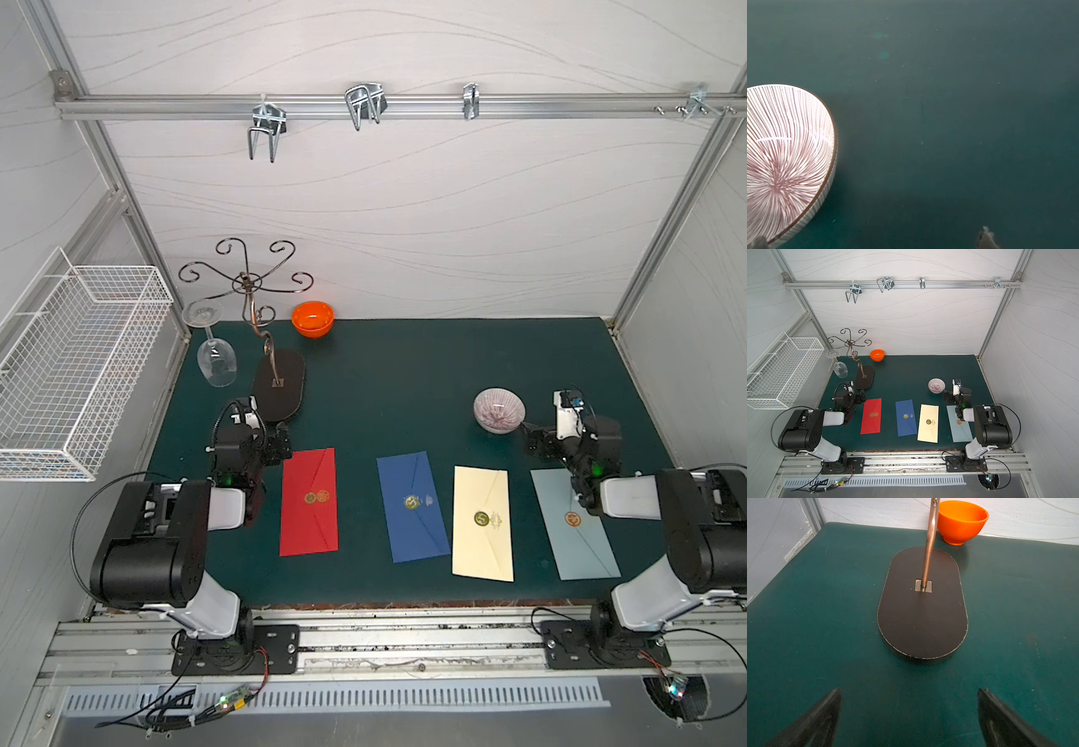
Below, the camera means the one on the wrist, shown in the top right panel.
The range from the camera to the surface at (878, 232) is 0.151 meters.
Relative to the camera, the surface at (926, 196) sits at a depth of 0.171 meters.
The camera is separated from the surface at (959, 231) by 0.160 meters.
